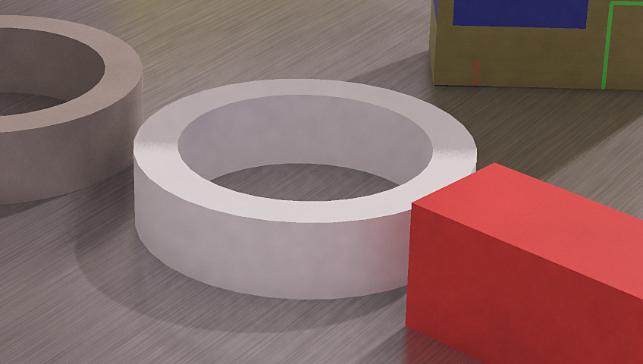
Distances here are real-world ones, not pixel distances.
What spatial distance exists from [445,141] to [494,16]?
10.2 cm

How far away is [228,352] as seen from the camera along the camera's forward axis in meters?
0.486

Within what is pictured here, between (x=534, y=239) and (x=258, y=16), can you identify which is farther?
(x=258, y=16)

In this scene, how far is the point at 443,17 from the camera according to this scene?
641 mm

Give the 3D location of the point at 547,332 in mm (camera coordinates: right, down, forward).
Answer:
(57, 38, 465)

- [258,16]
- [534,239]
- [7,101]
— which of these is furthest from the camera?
[258,16]

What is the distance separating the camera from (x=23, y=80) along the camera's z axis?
63.5cm

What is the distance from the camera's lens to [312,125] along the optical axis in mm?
586

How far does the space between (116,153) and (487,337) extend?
15.5 centimetres

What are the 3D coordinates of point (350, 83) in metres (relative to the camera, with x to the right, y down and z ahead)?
(0.009, -0.032, 0.591)

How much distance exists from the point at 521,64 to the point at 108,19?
163 millimetres

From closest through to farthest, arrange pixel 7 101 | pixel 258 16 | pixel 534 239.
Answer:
pixel 534 239 < pixel 7 101 < pixel 258 16

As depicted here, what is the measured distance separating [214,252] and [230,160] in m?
0.075

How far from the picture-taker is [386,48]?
68.4 cm

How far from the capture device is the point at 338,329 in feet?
1.633

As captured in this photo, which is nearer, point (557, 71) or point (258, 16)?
point (557, 71)

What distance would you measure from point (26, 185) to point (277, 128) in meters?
0.082

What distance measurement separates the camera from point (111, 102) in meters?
0.572

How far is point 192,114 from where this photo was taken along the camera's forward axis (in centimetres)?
56.5

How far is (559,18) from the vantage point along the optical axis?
64.1cm

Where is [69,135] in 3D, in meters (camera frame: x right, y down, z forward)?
(-0.077, -0.014, 0.561)

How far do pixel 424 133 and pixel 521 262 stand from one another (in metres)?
0.103
